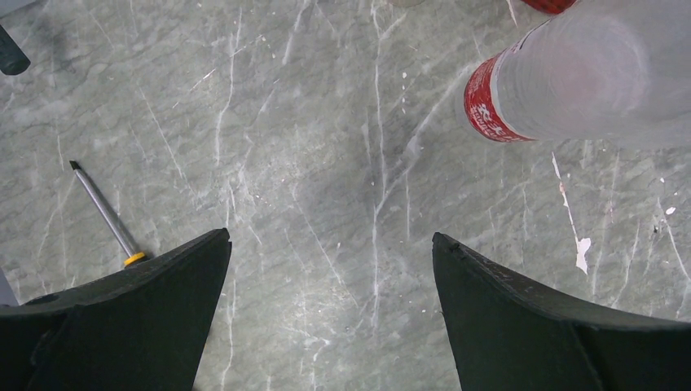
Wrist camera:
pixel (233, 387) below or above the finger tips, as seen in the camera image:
below
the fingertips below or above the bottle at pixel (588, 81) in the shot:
below
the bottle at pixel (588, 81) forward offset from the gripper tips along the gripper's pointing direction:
0.044 m
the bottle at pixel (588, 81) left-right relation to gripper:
right
